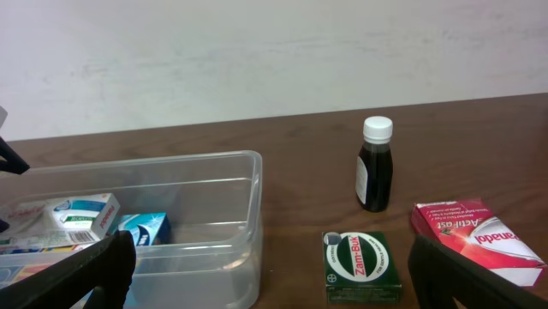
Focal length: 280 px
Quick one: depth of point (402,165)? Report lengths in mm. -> 415
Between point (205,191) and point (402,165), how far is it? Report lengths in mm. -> 289
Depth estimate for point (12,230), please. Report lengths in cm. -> 29.1
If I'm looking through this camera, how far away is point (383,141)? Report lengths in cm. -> 29.2
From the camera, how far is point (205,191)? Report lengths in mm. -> 322
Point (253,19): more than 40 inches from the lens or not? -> No
